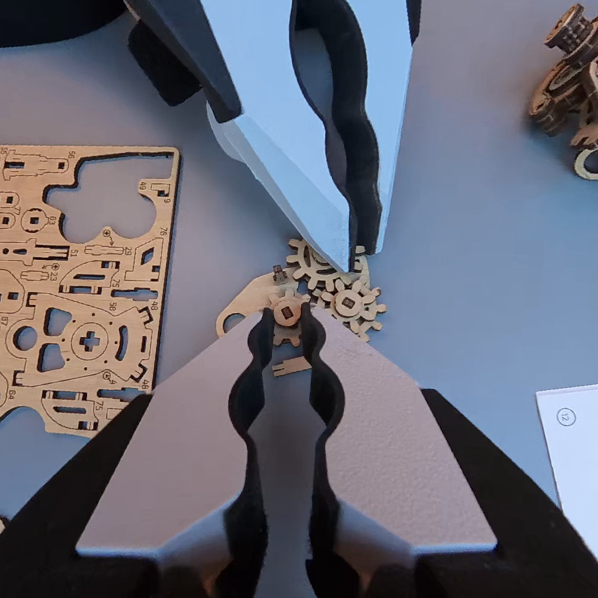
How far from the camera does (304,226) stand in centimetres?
14.3

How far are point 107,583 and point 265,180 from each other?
0.113m

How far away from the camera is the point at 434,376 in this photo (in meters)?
0.155

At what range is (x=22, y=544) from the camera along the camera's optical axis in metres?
0.060

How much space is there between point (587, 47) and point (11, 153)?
9.00 inches

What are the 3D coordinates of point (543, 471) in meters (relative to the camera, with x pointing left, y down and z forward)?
(-0.087, 0.062, 0.143)

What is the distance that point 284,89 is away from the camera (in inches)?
4.79

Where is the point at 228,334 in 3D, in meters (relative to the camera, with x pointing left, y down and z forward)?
(0.020, 0.011, 0.116)

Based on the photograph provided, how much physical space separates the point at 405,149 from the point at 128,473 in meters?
0.162

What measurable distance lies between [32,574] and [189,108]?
0.185 m

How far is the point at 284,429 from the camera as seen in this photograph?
0.152 m

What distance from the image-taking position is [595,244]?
0.544 feet

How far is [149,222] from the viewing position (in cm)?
18.0

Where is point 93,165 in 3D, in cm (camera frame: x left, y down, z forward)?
(9.0, -5.7, 19.0)

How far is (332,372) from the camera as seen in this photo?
101 mm

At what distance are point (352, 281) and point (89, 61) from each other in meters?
0.160

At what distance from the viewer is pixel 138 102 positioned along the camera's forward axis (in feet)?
0.647

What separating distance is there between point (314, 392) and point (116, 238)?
0.383 feet
